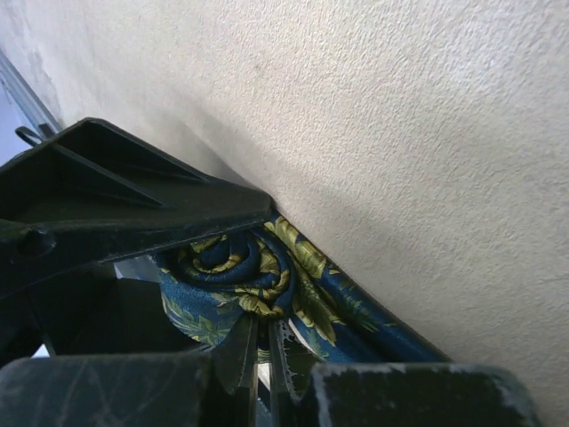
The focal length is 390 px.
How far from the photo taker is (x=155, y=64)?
181mm

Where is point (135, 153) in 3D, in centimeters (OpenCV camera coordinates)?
(-5.9, -2.4, 15.1)

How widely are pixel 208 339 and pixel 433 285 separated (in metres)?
0.089

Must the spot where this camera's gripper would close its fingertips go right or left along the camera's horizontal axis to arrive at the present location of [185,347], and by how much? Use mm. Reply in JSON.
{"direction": "left", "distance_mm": 36}

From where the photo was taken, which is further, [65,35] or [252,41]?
[65,35]

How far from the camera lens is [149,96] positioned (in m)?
0.202

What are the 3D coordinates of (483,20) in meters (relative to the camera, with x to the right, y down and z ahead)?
(0.037, -0.036, 0.073)

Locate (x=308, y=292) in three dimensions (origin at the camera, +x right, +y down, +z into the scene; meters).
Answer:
(0.009, 0.030, 0.146)

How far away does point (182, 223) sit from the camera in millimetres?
129

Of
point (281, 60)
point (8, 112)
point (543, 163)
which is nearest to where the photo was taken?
point (543, 163)

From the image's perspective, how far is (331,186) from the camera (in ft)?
0.406

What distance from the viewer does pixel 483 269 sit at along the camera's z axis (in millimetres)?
95

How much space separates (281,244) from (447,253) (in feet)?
0.220

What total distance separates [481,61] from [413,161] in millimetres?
27

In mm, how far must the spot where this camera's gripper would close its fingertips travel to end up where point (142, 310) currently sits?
70

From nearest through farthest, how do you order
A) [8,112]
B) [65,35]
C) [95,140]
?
[95,140]
[65,35]
[8,112]

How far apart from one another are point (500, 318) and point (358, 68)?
0.236 feet

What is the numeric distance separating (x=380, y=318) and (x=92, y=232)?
0.094 metres

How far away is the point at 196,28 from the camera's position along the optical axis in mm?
144

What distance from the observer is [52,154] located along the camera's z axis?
0.134 meters

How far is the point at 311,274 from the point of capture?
0.476ft

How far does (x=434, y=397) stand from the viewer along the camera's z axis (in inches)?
1.24

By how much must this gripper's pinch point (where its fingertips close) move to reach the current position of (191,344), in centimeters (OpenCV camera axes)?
(-3.3, 2.0, 2.1)

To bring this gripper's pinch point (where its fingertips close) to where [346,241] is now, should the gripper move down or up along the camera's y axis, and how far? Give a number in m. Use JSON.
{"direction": "up", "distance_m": 0.029}

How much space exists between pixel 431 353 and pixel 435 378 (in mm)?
94

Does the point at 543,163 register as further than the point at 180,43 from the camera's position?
No

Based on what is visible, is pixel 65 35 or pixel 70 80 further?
pixel 70 80
